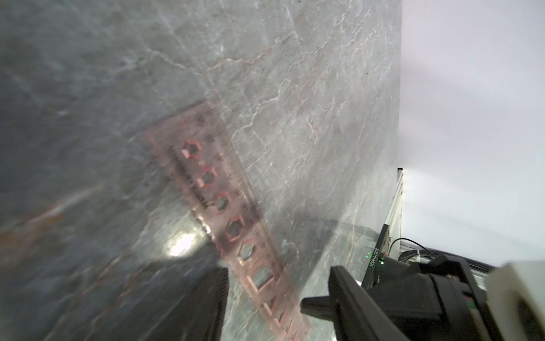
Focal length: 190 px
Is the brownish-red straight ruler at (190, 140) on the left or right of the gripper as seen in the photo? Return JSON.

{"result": "left"}

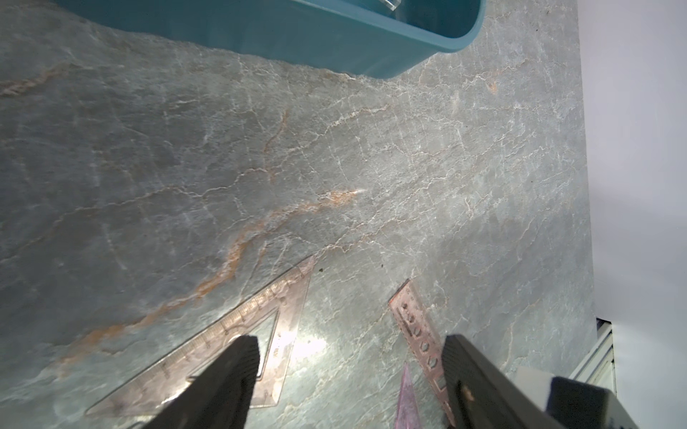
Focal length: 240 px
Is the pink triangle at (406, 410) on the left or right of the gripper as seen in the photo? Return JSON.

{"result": "right"}

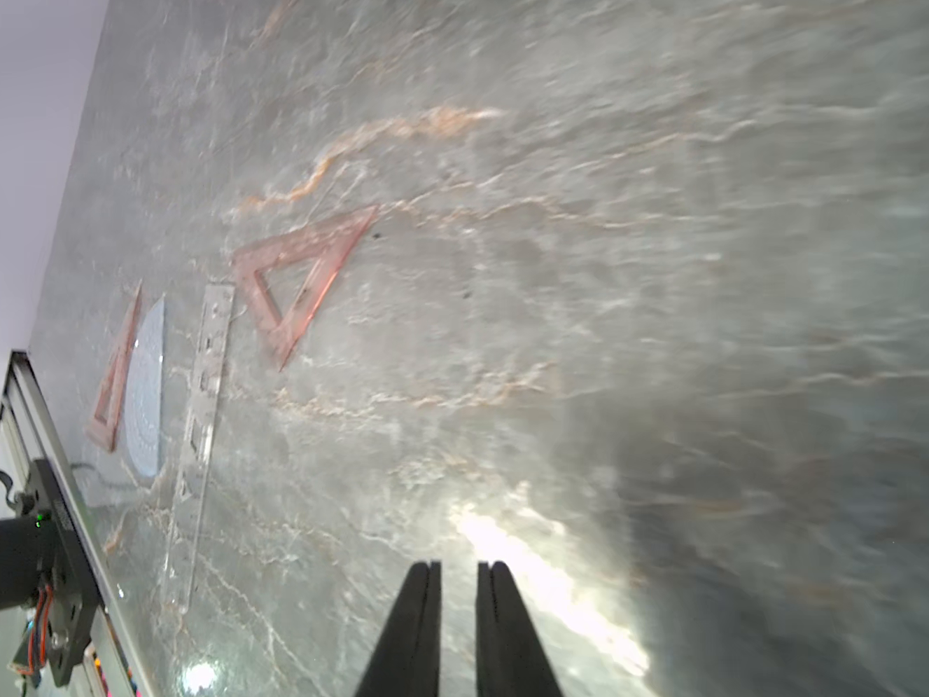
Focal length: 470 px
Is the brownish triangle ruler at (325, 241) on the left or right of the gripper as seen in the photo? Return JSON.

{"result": "left"}

